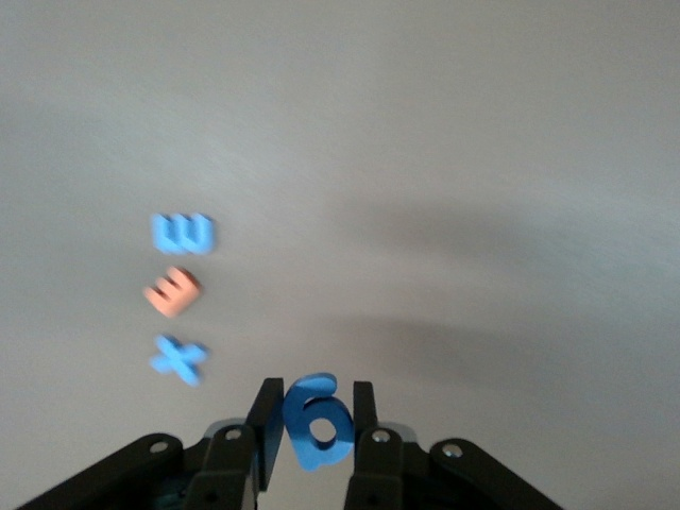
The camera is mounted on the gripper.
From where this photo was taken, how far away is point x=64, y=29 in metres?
0.268 m
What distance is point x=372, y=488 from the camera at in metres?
0.088 m
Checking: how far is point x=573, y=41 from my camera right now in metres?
0.241 m
